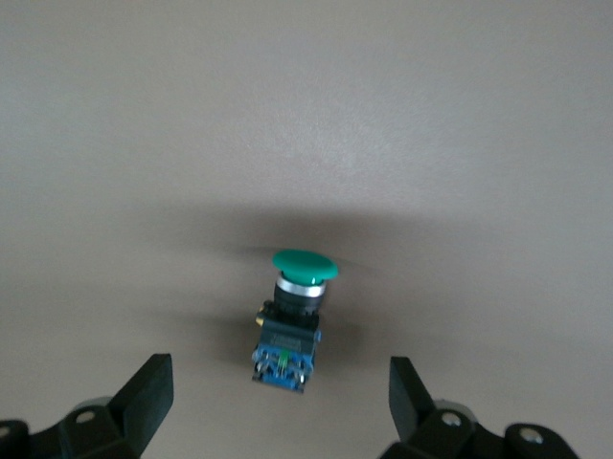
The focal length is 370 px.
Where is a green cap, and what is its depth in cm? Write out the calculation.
Location: (303, 267)
Endpoints: (274, 264), (337, 271)
Span in pixels = sqrt((337 - 274)^2 + (271 - 264)^2) = 63 px
True span ≈ 3.7 cm
Depth = focal length * true span / span in pixels = 370 * 3.7 / 63 = 21.7 cm
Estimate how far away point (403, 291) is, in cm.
23.4
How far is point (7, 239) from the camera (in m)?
0.248
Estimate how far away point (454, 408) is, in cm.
10.9
